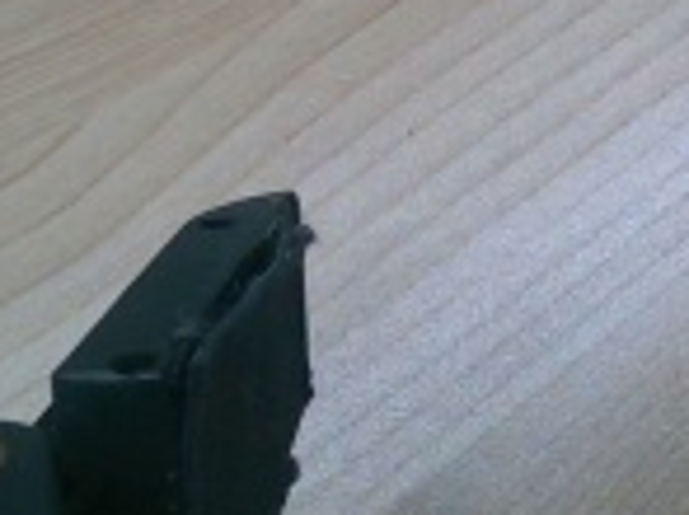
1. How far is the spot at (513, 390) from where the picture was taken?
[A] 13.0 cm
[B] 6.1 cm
A
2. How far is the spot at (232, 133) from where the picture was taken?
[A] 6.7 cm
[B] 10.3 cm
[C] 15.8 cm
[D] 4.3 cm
C
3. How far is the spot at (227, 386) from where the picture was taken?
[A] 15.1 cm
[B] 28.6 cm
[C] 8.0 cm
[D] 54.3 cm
C
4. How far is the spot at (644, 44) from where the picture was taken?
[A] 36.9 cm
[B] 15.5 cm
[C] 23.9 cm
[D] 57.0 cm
B
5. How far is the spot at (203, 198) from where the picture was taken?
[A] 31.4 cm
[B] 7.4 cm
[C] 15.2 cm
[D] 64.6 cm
C
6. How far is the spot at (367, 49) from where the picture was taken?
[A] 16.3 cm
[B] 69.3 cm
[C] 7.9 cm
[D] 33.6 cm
A
